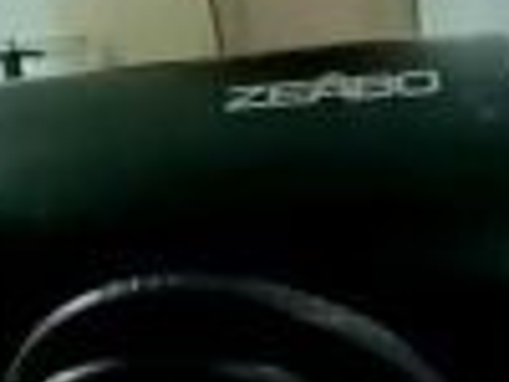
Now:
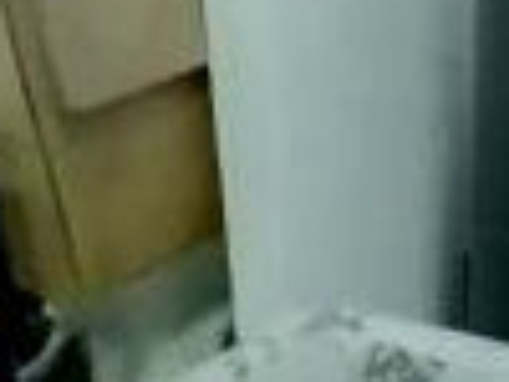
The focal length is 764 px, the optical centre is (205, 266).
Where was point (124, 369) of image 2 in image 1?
out of view
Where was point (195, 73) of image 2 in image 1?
hidden
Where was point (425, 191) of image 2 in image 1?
out of view
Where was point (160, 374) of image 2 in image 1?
out of view
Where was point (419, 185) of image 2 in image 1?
out of view
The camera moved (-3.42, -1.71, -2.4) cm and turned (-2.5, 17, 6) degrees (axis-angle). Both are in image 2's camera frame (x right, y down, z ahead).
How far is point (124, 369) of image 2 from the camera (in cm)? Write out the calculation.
Same point in image 1: out of view, so can't triangulate
Depth by eye ≈ 119.9 cm
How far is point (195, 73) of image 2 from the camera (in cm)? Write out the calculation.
Same point in image 1: hidden, so can't triangulate
Depth by eye ≈ 80.9 cm
